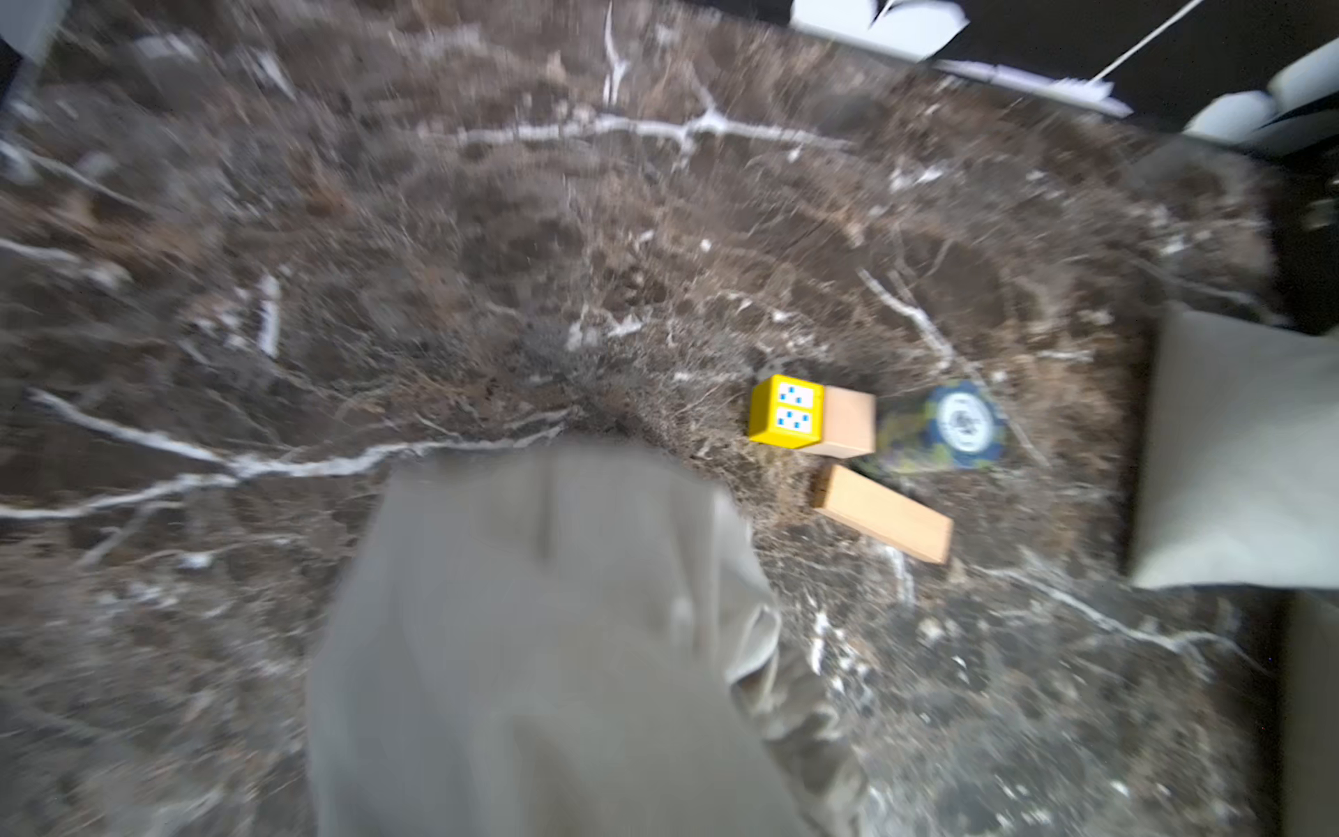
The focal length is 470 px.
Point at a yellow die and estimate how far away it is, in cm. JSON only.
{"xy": [788, 399], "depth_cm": 24.3}
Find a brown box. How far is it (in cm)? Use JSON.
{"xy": [853, 498], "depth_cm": 25.5}
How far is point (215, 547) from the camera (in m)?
0.21
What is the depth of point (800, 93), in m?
0.33
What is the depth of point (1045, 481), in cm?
29.9
